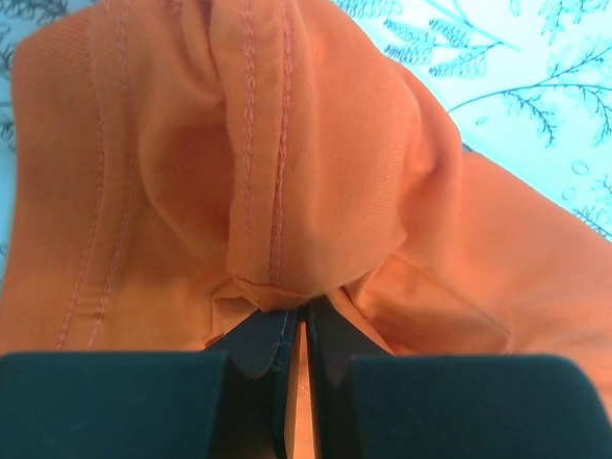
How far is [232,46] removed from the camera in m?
0.092

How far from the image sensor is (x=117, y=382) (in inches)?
1.26

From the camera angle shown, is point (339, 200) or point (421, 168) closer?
point (339, 200)

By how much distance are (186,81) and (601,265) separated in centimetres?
18.4

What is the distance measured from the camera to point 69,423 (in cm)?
3.0

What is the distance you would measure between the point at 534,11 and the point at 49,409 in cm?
14.6

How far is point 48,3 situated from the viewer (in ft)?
0.298

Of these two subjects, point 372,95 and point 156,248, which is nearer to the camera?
point 372,95

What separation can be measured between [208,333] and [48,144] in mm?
77

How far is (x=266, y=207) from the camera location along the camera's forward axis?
10.4 cm

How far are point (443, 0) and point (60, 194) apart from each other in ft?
0.385

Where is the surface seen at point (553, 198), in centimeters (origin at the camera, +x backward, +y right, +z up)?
(-16.6, 10.1, 1.3)

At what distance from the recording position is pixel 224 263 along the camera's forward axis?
12.9cm

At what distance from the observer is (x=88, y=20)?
0.091 metres

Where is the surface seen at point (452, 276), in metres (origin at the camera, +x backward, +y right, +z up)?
(-0.157, 0.056, -0.018)

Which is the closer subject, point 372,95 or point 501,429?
point 501,429

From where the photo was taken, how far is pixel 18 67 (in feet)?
0.307

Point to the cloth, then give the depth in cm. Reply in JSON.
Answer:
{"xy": [260, 232], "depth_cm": 10.6}
